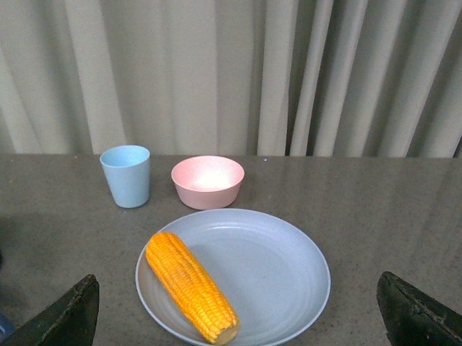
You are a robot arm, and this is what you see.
What distance is there between the plate at [277, 271] and the corn at [190, 287]? Use cm. Reply in plain English.
Answer: The straight-line distance between the plate at [277, 271] and the corn at [190, 287] is 13.1 centimetres.
Is the corn at [190, 287] small enough across to fit a 10 centimetres opening?
Answer: Yep.
Which is closer to where the photo was taken from, the plate at [277, 271] or the corn at [190, 287]? Reply in plain English.
Answer: The plate at [277, 271] and the corn at [190, 287] differ in depth, and the closer of them is the corn.
